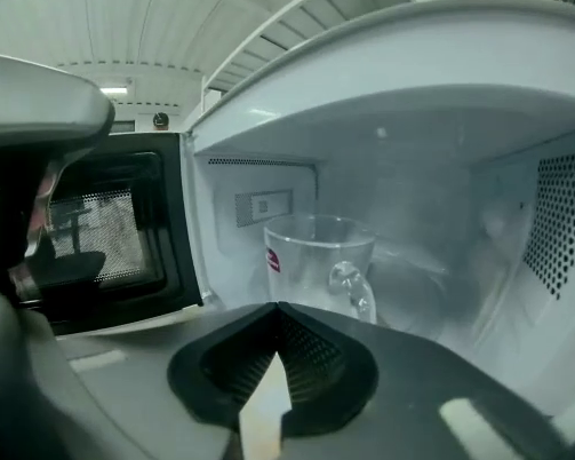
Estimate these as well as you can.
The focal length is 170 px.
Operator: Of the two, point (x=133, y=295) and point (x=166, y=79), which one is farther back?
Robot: Point (x=166, y=79).
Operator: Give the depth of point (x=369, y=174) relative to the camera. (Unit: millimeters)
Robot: 281 millimeters.
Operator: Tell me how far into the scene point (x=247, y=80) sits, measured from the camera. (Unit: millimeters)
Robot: 79 millimeters.
